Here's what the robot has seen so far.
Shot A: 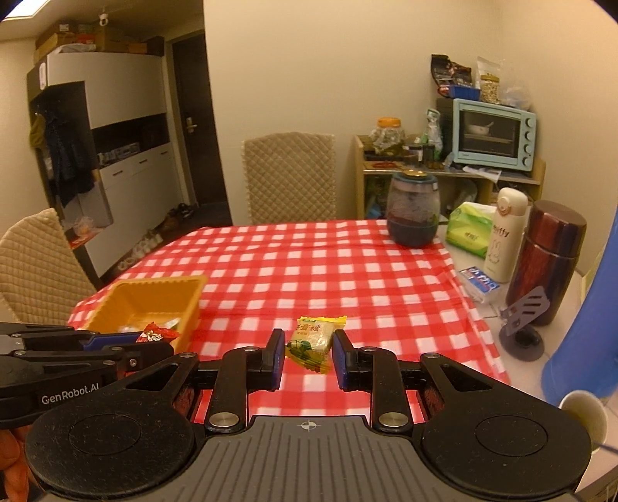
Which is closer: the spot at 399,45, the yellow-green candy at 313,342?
Looks like the yellow-green candy at 313,342.

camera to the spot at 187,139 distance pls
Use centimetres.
Roughly 302.8 cm from the viewpoint.

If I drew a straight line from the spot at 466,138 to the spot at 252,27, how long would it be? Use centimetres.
Somewhere around 122.2 cm.

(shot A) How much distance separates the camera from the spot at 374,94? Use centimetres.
Close to 126.9 cm.

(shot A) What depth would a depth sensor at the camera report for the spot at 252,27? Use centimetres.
Around 112.1 cm.

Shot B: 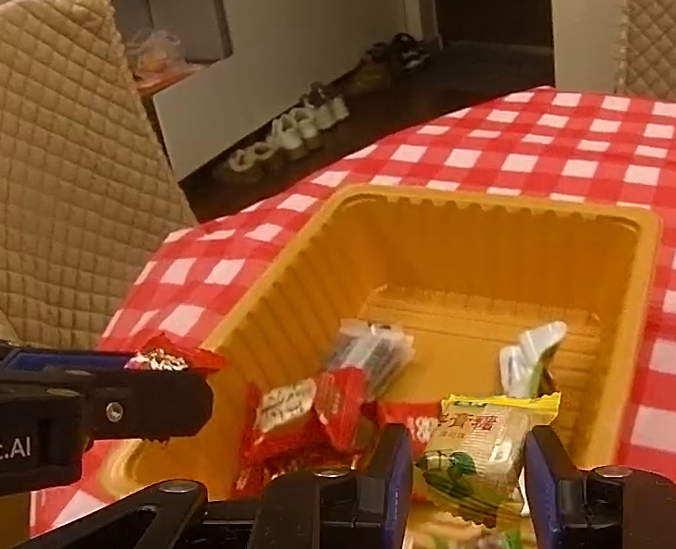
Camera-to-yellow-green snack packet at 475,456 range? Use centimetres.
It's 14.1 cm away.

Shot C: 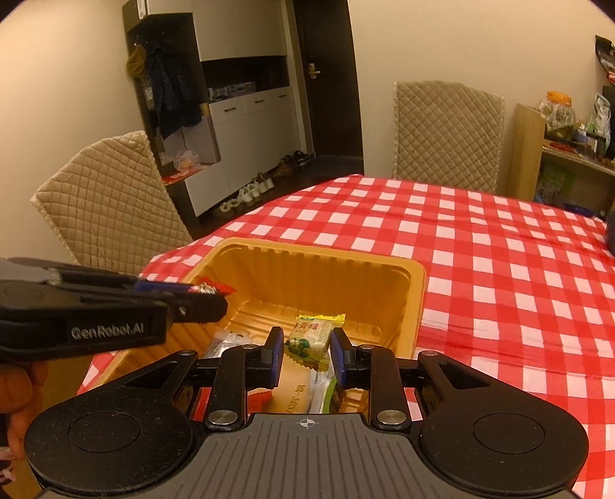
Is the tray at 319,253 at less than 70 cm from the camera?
yes

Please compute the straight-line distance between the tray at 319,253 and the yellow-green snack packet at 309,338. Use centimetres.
Just about 13.7 cm.

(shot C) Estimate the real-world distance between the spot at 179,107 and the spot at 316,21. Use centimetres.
Approximately 184.2 cm.

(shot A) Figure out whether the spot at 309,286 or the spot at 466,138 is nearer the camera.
The spot at 309,286 is nearer.

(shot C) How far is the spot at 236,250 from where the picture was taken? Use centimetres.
About 30.7 cm from the camera.

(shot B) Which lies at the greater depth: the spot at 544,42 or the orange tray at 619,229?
The spot at 544,42 is further.

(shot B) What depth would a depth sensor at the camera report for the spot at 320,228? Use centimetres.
Its depth is about 44.7 cm.

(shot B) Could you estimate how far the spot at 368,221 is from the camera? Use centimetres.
The camera is 47.4 cm from the spot at 368,221.

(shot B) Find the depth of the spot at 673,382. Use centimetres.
Around 35.7 cm.

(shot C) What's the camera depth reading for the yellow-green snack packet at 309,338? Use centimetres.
The depth is 14.4 cm.

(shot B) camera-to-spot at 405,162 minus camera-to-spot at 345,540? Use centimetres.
It's 55.5 cm farther away.

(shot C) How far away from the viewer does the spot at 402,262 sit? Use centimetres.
Somewhere near 24.6 cm.

